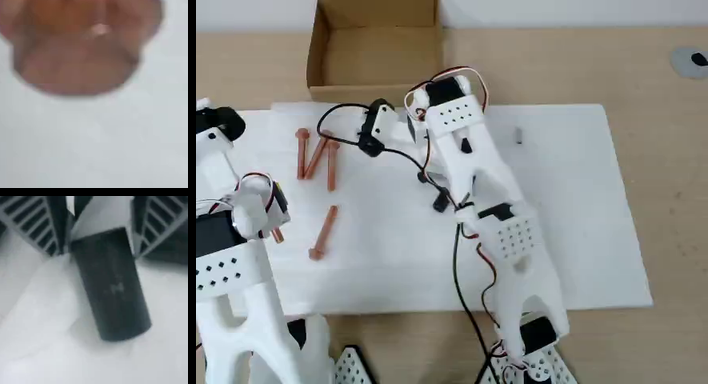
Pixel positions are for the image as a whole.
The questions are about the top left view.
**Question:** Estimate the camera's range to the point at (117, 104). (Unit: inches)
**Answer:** 9.3 in

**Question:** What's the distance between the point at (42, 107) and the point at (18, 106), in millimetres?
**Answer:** 13 mm

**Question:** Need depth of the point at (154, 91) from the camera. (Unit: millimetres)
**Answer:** 235 mm

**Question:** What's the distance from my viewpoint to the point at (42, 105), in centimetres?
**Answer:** 23.6 cm

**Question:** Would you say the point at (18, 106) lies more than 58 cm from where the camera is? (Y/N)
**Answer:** N

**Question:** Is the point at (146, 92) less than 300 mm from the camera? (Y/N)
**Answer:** Y

